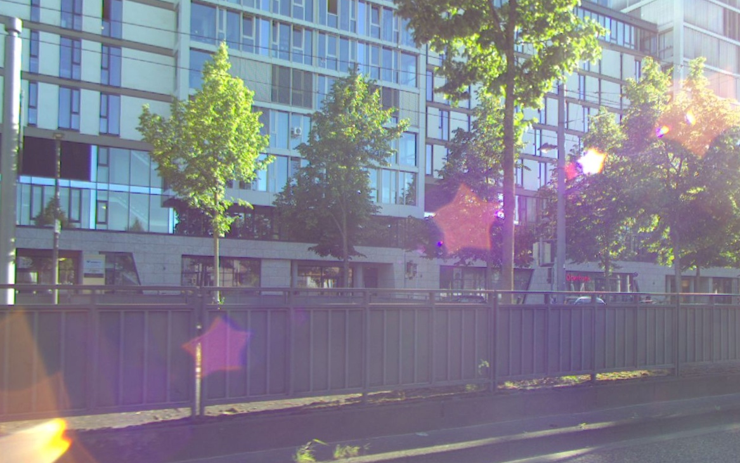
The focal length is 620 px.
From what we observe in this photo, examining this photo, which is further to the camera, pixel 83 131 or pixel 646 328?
pixel 83 131

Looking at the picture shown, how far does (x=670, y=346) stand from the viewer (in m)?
7.41

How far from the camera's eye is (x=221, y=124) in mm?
15766

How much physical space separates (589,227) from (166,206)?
27.2 metres

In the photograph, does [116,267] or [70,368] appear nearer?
[70,368]

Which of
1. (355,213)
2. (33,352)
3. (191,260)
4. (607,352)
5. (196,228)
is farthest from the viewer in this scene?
(191,260)

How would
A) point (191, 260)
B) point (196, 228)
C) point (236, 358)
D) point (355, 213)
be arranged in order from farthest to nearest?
1. point (191, 260)
2. point (196, 228)
3. point (355, 213)
4. point (236, 358)

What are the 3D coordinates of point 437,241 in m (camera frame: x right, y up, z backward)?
(4.04, -0.58, -37.49)

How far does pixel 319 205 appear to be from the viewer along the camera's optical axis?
1254 inches

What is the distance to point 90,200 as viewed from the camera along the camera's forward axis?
3847 cm

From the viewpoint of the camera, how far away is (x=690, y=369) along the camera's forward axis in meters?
7.56

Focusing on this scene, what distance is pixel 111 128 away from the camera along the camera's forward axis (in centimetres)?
3935

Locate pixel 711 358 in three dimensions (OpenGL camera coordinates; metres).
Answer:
(4.34, -1.55, -7.84)

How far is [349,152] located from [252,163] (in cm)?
1332

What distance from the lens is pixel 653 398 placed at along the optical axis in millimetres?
6907

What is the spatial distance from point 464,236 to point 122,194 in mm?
21727

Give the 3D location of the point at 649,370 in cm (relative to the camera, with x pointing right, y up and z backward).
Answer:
(340, -162, -749)

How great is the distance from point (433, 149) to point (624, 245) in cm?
1664

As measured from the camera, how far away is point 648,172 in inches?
1121

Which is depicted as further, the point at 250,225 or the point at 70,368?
the point at 250,225

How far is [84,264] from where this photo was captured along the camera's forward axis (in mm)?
37133

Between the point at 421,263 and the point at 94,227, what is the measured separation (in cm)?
2425

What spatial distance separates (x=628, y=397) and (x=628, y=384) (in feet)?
0.49
